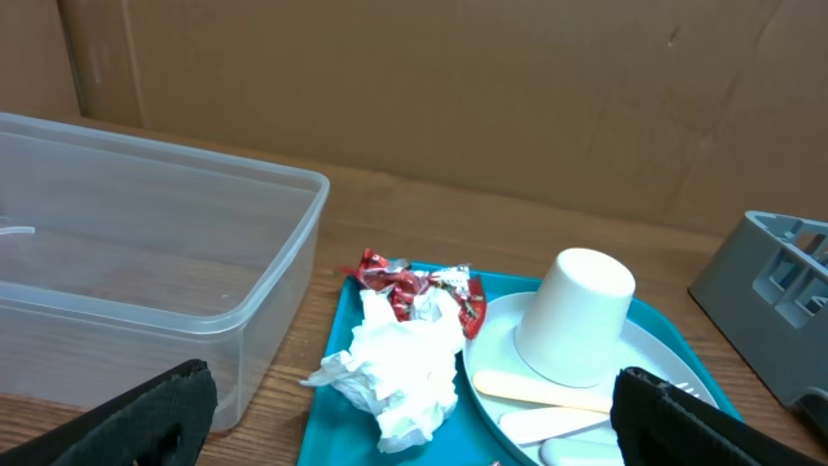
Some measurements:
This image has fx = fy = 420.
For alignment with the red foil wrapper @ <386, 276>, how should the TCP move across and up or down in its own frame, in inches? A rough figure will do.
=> left by 1 in, down by 4 in
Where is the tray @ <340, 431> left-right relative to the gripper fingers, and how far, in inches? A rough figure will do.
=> left by 2 in
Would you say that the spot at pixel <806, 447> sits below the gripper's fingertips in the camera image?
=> yes
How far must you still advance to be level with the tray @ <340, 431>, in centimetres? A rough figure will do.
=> 11 cm
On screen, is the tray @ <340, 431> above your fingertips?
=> no
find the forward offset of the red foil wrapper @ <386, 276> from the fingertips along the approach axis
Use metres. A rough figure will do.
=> 0.22 m
